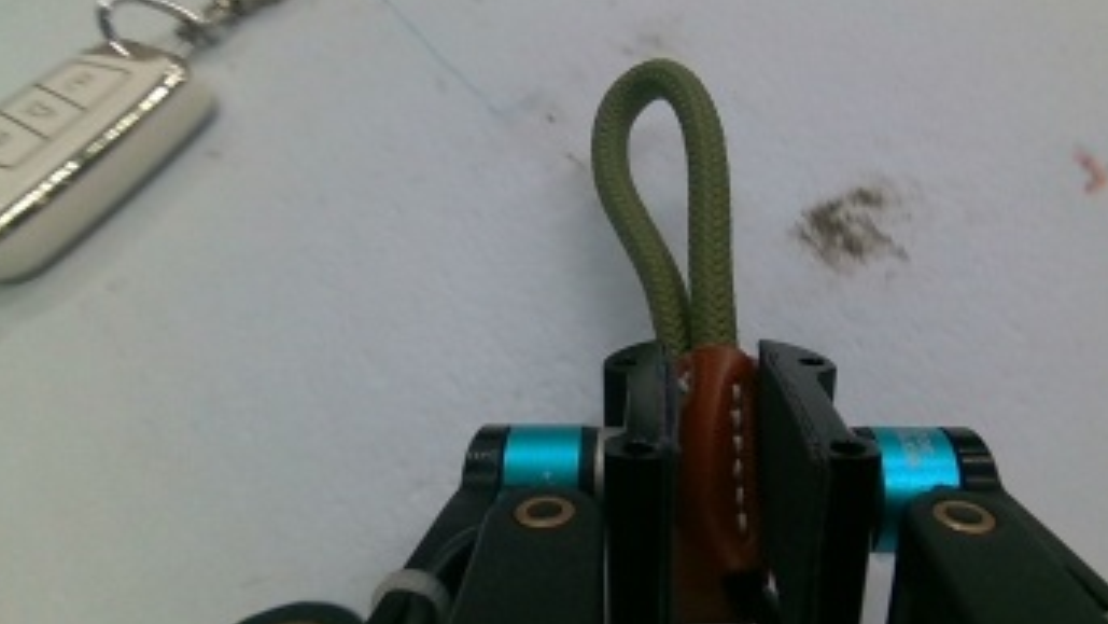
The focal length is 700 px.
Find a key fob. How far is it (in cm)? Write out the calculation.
Position in the image: (59, 140)
Endpoints: (16, 99), (111, 209)
Span in the image = √((111 - 16)² + (209 - 99)²) = 145 px
True span ≈ 3.4 cm
Distance from the camera = focal length × true span / span in the image = 700 × 3.4 / 145 = 16.4 cm
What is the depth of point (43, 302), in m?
0.157
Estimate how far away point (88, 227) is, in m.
0.162
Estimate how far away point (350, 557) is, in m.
0.127
